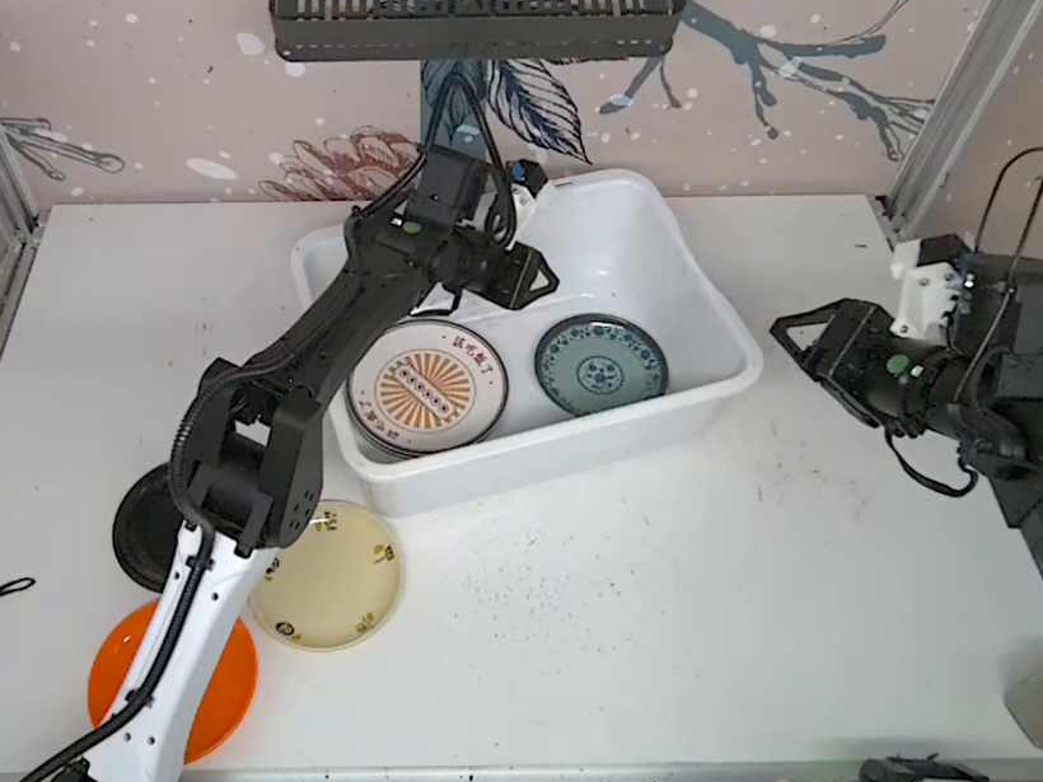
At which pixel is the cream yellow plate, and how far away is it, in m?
(333, 588), 0.900 m
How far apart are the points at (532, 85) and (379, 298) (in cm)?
50.7
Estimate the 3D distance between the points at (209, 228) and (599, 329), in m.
0.537
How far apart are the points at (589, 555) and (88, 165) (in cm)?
80.2
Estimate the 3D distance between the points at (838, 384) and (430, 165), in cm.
39.5
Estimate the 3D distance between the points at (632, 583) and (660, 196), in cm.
42.2
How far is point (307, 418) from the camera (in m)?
0.644
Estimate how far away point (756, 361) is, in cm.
90.2
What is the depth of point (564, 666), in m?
0.858
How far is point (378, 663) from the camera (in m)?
0.865
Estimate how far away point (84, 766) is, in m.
0.663
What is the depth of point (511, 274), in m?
0.929
